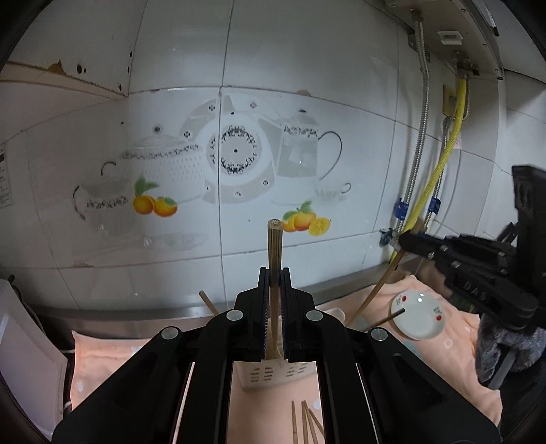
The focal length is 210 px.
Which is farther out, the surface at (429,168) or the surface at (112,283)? surface at (429,168)
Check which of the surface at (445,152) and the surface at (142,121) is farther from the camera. surface at (445,152)
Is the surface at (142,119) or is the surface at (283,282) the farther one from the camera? surface at (142,119)
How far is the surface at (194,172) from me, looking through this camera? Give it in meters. 0.259
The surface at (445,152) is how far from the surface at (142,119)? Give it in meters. 0.549
